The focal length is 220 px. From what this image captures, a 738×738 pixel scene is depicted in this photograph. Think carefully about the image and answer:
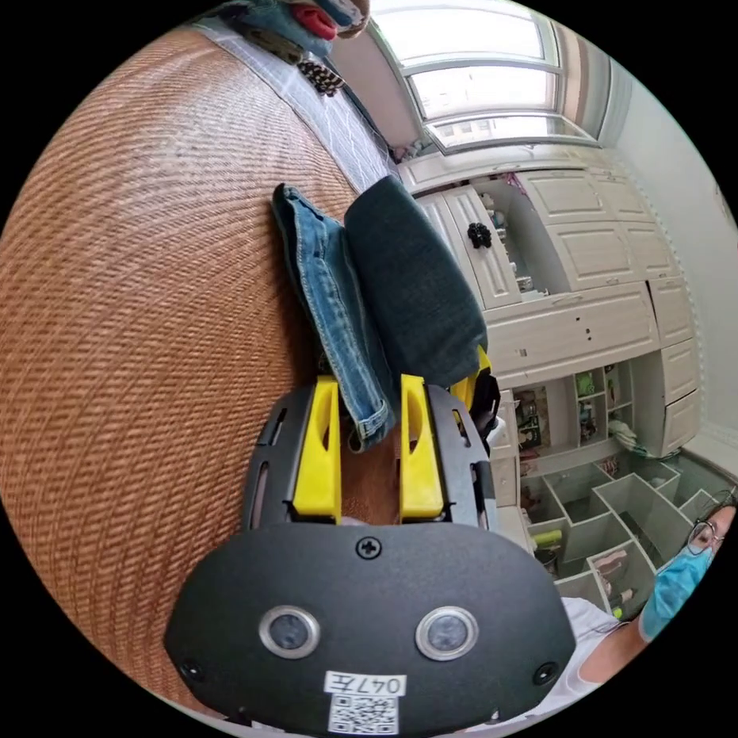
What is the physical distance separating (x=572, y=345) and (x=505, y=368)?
2.643 feet

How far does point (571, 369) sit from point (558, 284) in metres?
0.957

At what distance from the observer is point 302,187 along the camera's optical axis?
1.005ft

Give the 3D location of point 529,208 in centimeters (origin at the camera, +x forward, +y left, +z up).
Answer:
(182.2, -189.9, 194.7)

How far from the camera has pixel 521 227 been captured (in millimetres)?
2192

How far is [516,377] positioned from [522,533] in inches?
61.05

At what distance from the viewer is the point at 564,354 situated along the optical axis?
170.9 centimetres

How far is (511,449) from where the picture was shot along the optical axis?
188.6cm

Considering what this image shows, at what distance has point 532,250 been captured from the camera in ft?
7.130

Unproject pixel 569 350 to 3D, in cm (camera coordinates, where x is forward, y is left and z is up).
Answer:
(168.9, -201.6, 19.8)

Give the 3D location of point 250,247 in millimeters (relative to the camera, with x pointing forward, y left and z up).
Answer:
(185, 117, 120)

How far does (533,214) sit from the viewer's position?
1.809 metres

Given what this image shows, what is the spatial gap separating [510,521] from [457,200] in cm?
363.2

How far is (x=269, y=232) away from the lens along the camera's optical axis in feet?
0.700

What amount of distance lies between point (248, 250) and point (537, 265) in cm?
321.2

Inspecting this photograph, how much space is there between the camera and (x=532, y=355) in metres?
1.841

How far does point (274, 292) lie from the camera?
21.2cm
